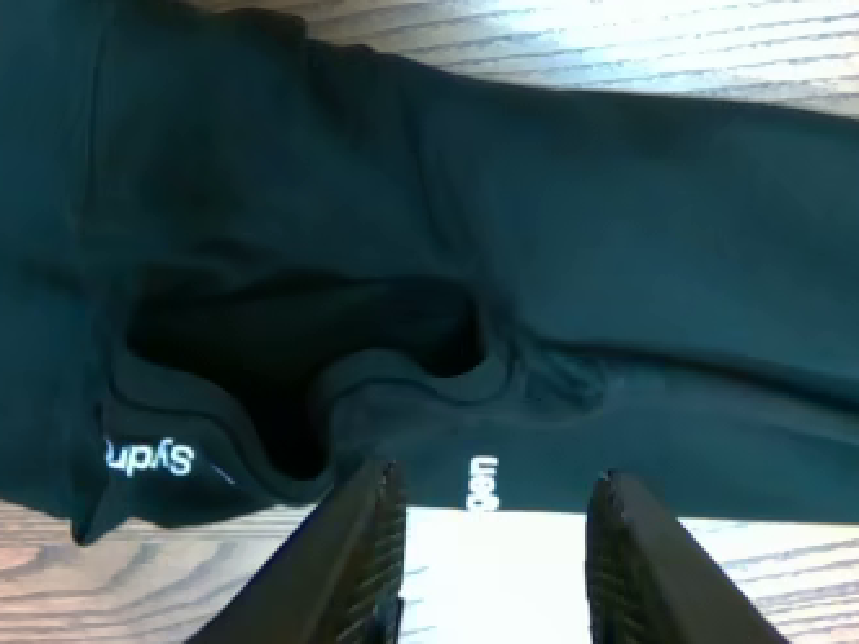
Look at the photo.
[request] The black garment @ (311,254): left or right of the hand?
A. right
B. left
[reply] B.
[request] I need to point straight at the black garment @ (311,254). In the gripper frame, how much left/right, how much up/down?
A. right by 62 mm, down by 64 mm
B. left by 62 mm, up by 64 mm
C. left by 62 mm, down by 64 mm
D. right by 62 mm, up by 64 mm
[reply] C.
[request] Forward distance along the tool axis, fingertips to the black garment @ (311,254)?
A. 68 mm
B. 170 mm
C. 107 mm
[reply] B.
